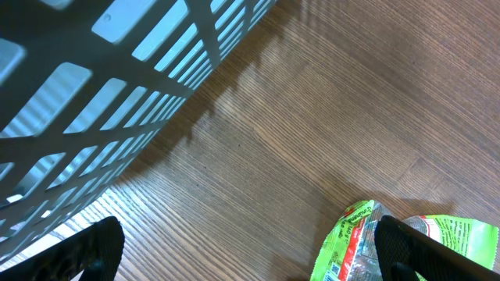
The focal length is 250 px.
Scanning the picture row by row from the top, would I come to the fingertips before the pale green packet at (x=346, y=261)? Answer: Yep
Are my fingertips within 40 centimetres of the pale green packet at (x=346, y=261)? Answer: Yep
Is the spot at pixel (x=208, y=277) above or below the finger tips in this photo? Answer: Below
